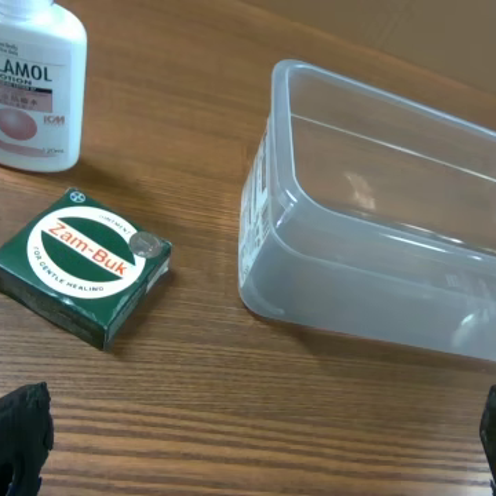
Operator: Which horizontal direction in the frame leads the dark green Zam-Buk box near [80, 266] to the container near [401, 204]?
Robot: right
Operator: one word, left or right: which side of the bottle is the container near [401, 204] on in the picture?
Robot: right
Operator: If the container near [401, 204] is the reference, is the bottle farther from the camera or closer?
Robot: closer
Operator: In this wrist-camera image, is the dark green Zam-Buk box near [80, 266] farther from the camera than the container near [401, 204] or closer to it?
Robot: closer
Operator: Measured from the container near [401, 204], is the bottle up or down in the camera frame?
Robot: up
